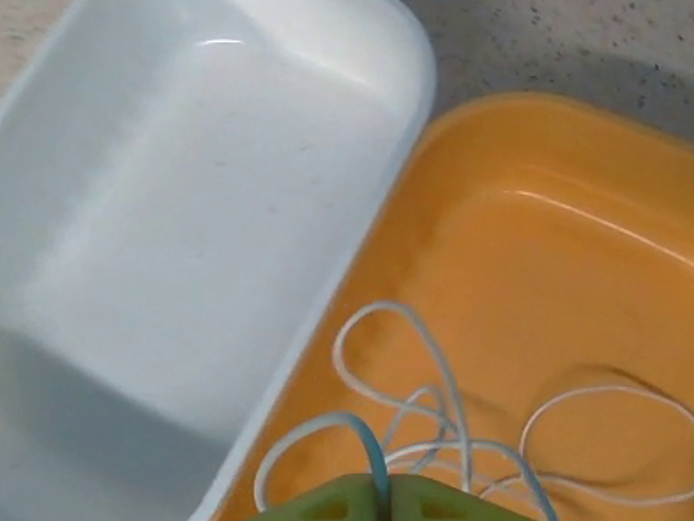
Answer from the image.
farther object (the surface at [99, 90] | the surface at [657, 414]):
the surface at [99, 90]
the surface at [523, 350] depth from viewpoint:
11.3 inches
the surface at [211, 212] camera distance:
12.9 inches
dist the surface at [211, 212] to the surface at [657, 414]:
8.4 inches
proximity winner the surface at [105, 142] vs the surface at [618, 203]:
the surface at [618, 203]
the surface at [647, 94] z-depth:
12.5 inches
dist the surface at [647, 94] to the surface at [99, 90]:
10.0 inches
